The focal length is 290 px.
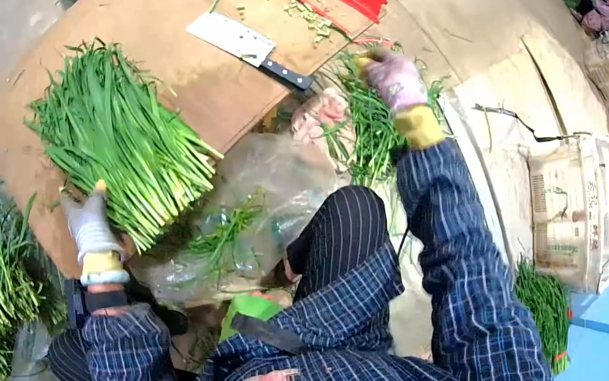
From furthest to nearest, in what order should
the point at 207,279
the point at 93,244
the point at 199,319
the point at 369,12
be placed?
the point at 199,319 → the point at 207,279 → the point at 369,12 → the point at 93,244

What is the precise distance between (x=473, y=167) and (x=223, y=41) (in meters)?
0.996

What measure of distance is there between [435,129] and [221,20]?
46.0cm

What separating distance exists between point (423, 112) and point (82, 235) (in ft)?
1.555

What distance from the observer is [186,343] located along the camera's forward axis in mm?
735

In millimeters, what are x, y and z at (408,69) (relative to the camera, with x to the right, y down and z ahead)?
(147, -169, 359)

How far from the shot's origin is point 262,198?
0.739 m

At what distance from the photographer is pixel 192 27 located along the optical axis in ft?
1.604

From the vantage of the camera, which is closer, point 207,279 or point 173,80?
point 173,80

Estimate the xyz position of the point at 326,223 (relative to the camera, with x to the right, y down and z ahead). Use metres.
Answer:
(0.034, 0.050, 0.437)

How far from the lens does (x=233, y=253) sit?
66.7 centimetres

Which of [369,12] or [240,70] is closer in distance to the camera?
[240,70]

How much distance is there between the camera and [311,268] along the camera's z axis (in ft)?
1.458

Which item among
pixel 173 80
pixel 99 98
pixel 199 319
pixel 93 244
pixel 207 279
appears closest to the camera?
pixel 93 244

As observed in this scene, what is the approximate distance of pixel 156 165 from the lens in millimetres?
386

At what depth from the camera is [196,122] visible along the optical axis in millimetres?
469

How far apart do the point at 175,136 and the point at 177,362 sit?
711 millimetres

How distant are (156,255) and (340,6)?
2.534 ft

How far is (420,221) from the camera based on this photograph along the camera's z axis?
1.228 ft

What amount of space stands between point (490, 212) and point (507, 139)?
0.404 meters

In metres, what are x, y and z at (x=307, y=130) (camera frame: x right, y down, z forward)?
(0.010, -0.182, 0.867)

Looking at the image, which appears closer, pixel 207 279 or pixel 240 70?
pixel 240 70

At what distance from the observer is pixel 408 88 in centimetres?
34.8
